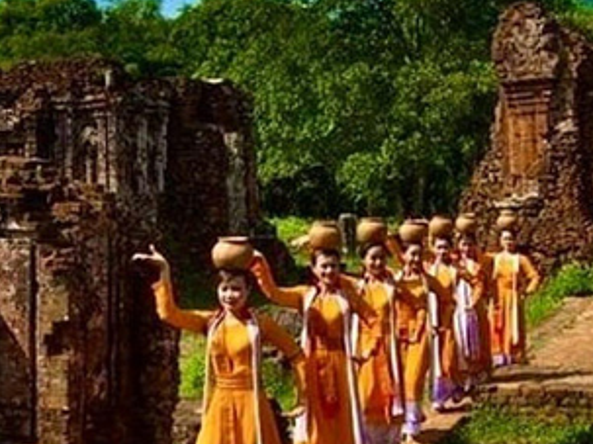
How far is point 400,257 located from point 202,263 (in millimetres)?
12512

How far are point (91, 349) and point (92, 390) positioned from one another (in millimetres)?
290

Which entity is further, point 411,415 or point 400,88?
point 400,88

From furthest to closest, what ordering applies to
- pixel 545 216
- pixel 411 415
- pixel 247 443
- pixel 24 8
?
pixel 24 8, pixel 545 216, pixel 411 415, pixel 247 443

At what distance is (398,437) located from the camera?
8.69m

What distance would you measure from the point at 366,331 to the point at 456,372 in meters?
2.99

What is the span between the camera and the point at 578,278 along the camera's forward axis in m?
18.8

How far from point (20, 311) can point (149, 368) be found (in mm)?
1038

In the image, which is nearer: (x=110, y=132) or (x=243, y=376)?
(x=243, y=376)

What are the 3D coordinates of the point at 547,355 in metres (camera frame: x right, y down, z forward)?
(3.19, 1.70, 13.90)

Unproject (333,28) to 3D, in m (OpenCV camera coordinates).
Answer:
(1.04, -5.51, 30.50)

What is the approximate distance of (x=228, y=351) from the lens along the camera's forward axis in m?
5.94

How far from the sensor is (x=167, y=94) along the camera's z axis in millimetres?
22802

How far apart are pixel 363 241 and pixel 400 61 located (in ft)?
72.4

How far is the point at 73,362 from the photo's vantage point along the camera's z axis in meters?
7.27

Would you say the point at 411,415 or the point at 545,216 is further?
the point at 545,216

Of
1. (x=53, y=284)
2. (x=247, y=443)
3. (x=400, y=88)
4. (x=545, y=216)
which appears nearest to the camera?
(x=247, y=443)

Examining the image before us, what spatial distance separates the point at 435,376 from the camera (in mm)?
11038

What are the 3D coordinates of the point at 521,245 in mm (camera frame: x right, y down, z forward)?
(4063, 422, 19688)

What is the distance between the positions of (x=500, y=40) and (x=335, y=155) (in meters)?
9.10

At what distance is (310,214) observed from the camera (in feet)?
121

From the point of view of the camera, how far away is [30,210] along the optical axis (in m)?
7.68

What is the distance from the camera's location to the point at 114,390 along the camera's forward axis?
7.73 m
